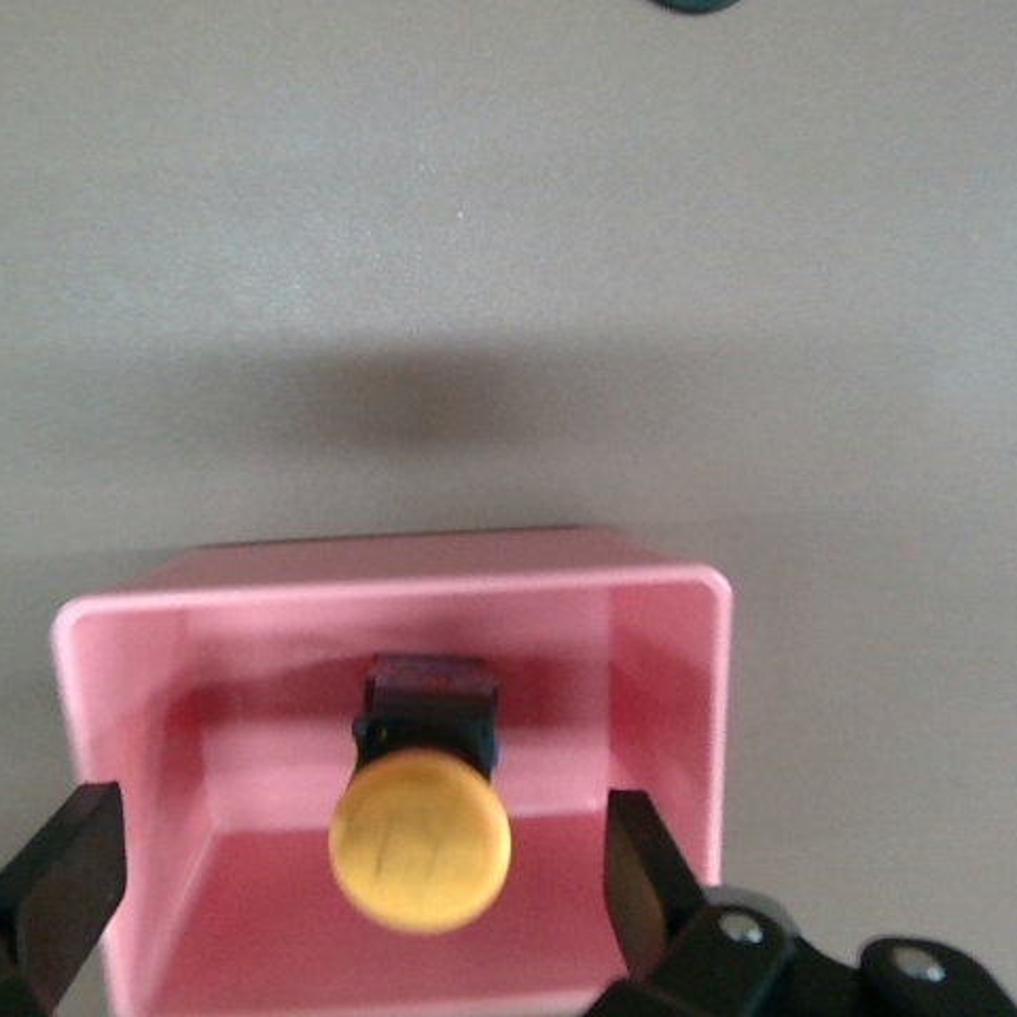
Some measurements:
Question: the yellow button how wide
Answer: approximately 4 cm

